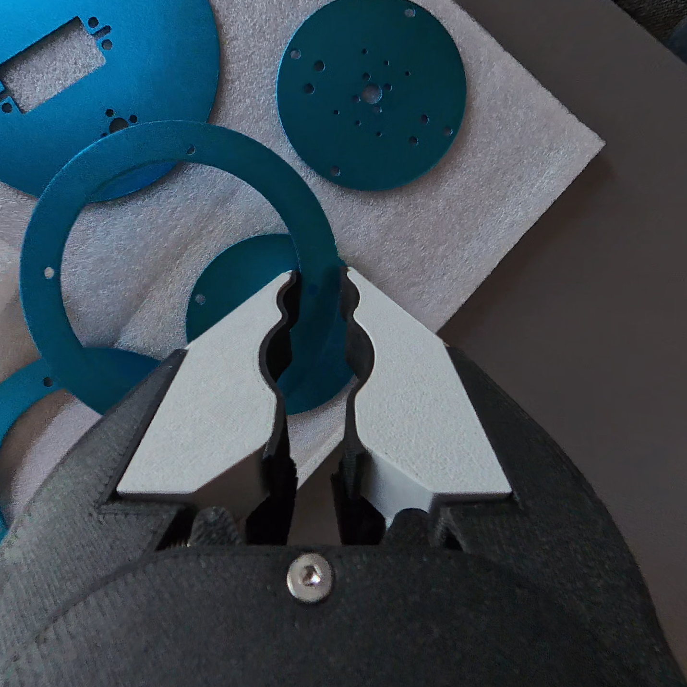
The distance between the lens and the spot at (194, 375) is 0.09 meters.
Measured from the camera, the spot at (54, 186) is 0.13 meters away.
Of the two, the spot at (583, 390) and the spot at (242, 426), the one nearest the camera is the spot at (242, 426).
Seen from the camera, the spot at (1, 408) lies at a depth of 0.16 meters.
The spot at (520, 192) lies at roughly 0.17 meters from the camera.
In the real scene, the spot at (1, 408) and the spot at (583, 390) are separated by 0.26 meters, point to point.
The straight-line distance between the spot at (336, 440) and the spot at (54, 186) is 0.15 meters.
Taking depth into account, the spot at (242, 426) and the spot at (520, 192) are 0.16 meters apart.
